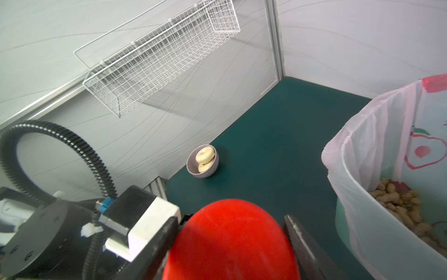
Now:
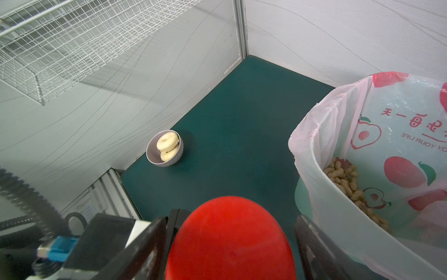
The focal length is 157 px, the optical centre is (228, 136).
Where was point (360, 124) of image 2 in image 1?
[415, 138]
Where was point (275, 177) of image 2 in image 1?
[312, 199]
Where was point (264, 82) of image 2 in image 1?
[301, 100]
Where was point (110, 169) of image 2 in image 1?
[158, 177]
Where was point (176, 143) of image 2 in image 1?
[212, 156]
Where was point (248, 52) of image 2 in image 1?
[285, 74]
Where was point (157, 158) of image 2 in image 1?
[195, 169]
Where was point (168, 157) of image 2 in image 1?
[204, 169]
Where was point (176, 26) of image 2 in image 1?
[218, 56]
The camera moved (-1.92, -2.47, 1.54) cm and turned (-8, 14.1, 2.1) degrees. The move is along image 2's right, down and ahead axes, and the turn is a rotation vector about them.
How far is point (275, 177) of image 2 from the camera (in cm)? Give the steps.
In image 1: (312, 199)
Lens distortion: small
With the camera's turn undone = (312, 199) rotated by (8, -14.1, -2.1) degrees = (266, 168)
Shift in x = 266 - 275 = -9 px, too small to triangulate
Depth by eye ~ 45.0 cm
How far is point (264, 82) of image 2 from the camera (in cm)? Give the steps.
In image 1: (301, 100)
Lens distortion: small
With the camera's turn undone = (301, 100) rotated by (8, -14.1, -2.1) degrees = (258, 78)
Shift in x = 258 - 264 = -6 px, too small to triangulate
Depth by eye ~ 66.1 cm
